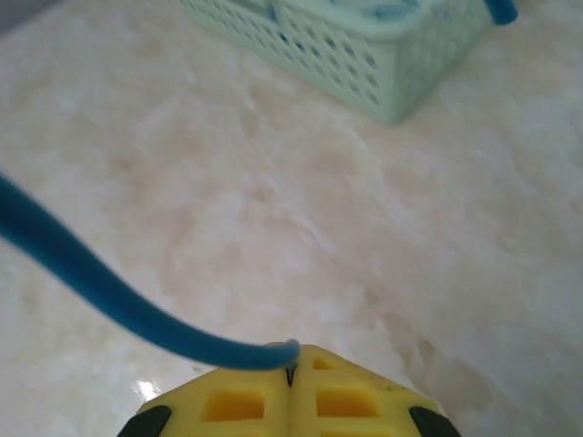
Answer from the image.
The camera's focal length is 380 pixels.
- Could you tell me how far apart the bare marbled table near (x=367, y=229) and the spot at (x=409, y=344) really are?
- 66 mm.
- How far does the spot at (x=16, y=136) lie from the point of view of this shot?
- 326 mm.
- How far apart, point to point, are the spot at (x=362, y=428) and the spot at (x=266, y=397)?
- 18 mm.
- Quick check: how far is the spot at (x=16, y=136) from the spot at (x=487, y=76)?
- 377 mm.
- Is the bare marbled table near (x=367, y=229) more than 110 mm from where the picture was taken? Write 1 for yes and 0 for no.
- 1
